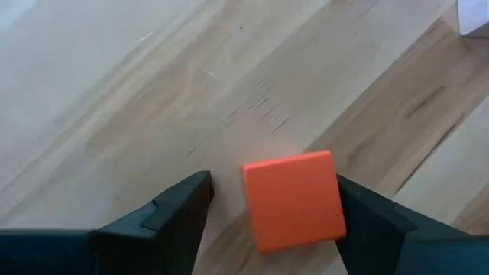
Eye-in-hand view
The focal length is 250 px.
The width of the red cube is 29 mm.
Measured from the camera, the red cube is 80 mm away.
